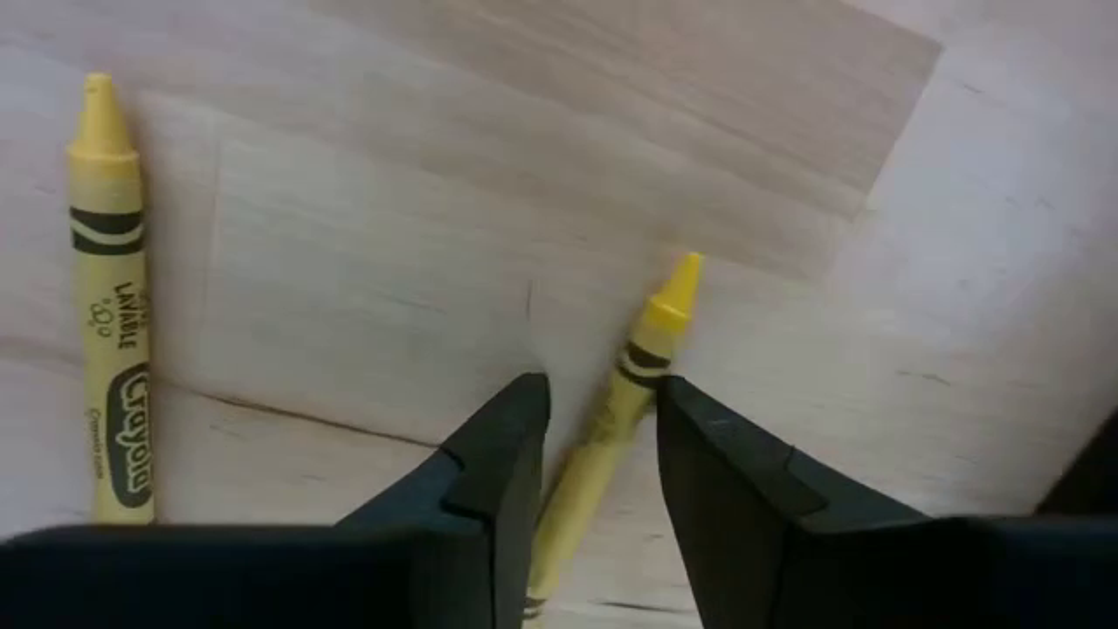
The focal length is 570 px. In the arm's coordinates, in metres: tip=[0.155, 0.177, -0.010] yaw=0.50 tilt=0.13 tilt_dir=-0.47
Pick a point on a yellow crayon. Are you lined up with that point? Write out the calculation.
Yellow crayon: at (650, 332)
Where the gripper would land: (611, 408)
Error right in the image: about 0.006 m
Error up in the image: about 0.019 m
Image right, in the arm's axes = (cos(yaw), sin(yaw)) = (cos(0.50), sin(0.50)) = (0.878, 0.479)
Image up, in the arm's axes = (-sin(yaw), cos(yaw)) = (-0.479, 0.878)
Move = error right * image right + error up * image up = 0.006 * (0.878, 0.479) + 0.019 * (-0.479, 0.878) = (-0.004, 0.020) m
New position = tip + move = (0.155, 0.177) + (-0.004, 0.020) = (0.151, 0.197) m
Length of the move = sqrt((-0.004)^2 + 0.020^2) = 0.02040 m
Lined up (within 0.02 m)? 0.02040 >= 0.02, so no
